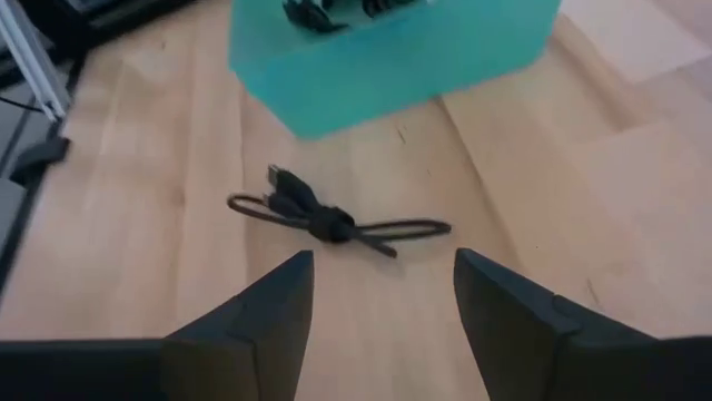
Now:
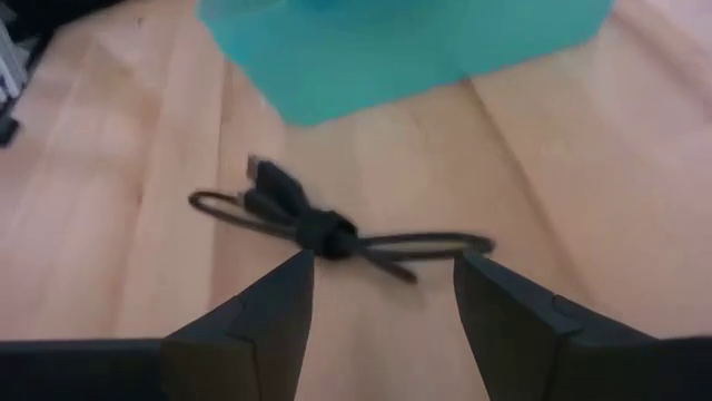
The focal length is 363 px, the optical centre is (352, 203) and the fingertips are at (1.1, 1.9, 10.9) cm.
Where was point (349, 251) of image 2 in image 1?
[348, 236]
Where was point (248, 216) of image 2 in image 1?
[272, 213]
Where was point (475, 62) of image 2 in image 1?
[445, 82]
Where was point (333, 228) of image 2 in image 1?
[336, 220]
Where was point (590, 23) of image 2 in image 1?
[533, 49]
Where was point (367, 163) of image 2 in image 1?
[360, 167]
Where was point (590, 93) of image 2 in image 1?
[532, 105]
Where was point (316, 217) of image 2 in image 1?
[324, 213]
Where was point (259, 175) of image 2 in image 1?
[279, 181]
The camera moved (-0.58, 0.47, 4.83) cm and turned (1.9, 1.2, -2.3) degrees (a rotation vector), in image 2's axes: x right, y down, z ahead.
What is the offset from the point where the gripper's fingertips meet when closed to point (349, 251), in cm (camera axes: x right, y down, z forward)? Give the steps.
Same point in image 1: (348, 236)
Lens distortion: small
With the camera's turn undone = (348, 236) rotated by (-1.9, -1.2, 2.3) degrees = (339, 248)
Parallax in x = 339 - 349 = -10 px
Pixels from centre = 339 - 352 = -13 px
Depth = (focal length * move right - pixels from centre * move ahead) / parallax = (363 * (-0.58) - (-13) * 4.83) / (-10) = (-210.54 - (-62.79)) / (-10) = -147.75 / (-10) = 14.8 cm
Right of the camera = (x - centre x) * depth / focal length = (349 - 352) * 14.8 / 363 = -0.1 cm
Down from the camera = (y - centre y) * depth / focal length = (251 - 203) * 14.8 / 363 = 2.0 cm
From the fingertips = (right, down, depth) - fingertips = (-0.1, 2.0, 14.8) - (1.1, 1.9, 10.9) = (-1.2, 0.1, 3.9) cm
Between the fingers? no
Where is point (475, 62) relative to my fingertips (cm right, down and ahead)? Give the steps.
Same point in image 1: (445, 82)
Lens distortion: small
With the camera's turn undone = (445, 82) rotated by (-1.9, -1.2, 2.3) degrees = (440, 99)
Parallax in y = 99 - 62 = 37 px
Pixels from centre = 99 - 203 = -104 px
Depth = (focal length * move down - pixels from centre * move ahead) / parallax = (363 * 0.47 - (-104) * 4.83) / 37 = (170.61 - (-502.32)) / 37 = 672.93 / 37 = 18.2 cm
Right of the camera = (x - centre x) * depth / focal length = (475 - 352) * 18.2 / 363 = 6.2 cm
Down from the camera = (y - centre y) * depth / focal length = (62 - 203) * 18.2 / 363 = -7.1 cm
From the fingertips = (right, down, depth) - fingertips = (6.2, -7.1, 18.2) - (1.1, 1.9, 10.9) = (5.1, -9.0, 7.3) cm
Between the fingers? no
